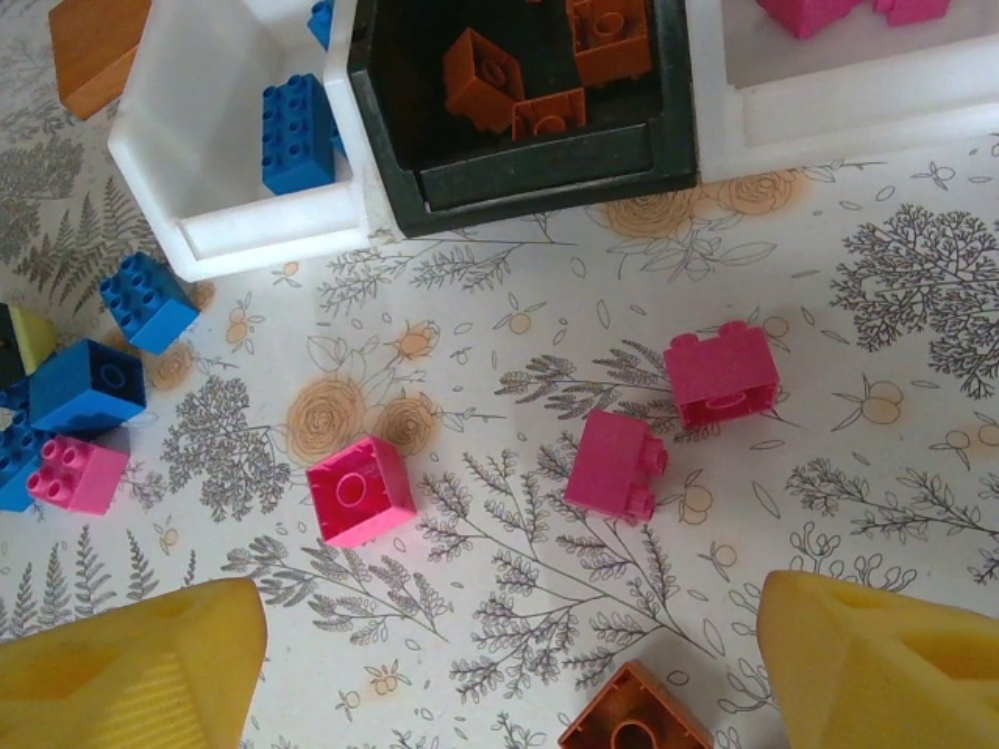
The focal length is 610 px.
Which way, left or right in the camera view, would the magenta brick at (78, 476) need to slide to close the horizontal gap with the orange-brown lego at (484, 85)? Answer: right
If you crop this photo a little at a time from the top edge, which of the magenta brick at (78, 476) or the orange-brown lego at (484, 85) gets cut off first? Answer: the orange-brown lego
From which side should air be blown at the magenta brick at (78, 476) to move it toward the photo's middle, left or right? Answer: left
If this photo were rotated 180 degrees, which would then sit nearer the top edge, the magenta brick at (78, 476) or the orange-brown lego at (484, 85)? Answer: the magenta brick
